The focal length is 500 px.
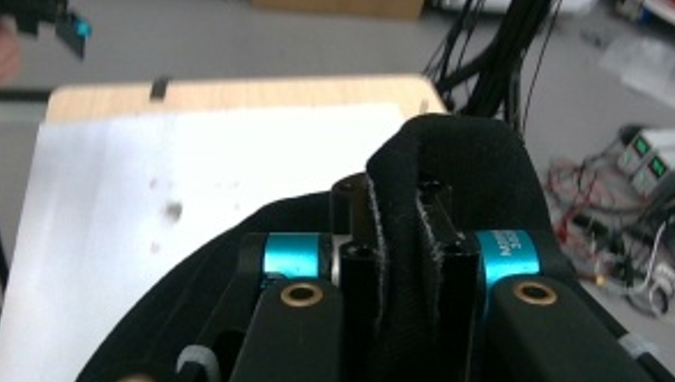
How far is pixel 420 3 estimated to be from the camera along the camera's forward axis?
2.164 m

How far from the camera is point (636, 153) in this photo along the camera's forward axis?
1.712m

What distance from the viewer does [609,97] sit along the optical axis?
209.3 centimetres

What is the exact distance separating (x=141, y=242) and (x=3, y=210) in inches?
38.84

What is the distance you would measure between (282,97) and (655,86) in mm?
2062

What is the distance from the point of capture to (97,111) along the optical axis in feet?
2.336

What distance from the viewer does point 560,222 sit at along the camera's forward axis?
62.39 inches

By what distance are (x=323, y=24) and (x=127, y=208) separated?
66.49 inches

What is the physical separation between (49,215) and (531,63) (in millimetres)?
2090

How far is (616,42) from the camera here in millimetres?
2399

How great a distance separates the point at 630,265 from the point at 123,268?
4.758 ft

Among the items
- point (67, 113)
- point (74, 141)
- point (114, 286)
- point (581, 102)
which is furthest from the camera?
point (581, 102)

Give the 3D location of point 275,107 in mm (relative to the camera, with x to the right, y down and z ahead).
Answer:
(-95, -129, 767)

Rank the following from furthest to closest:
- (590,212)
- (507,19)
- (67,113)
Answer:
1. (590,212)
2. (507,19)
3. (67,113)

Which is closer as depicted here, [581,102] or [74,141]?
[74,141]

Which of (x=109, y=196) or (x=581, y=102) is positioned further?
(x=581, y=102)

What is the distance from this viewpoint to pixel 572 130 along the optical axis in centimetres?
191.9

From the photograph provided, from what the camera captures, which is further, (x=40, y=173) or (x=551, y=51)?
(x=551, y=51)

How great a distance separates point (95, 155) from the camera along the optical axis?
63.9 centimetres

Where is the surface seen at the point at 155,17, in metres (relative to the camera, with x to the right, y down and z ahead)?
(-0.716, -0.684, 1.962)

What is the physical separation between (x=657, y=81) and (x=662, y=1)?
547mm

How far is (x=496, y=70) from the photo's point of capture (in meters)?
1.589

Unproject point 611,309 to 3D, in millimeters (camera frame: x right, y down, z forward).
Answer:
(771, 334, 1406)
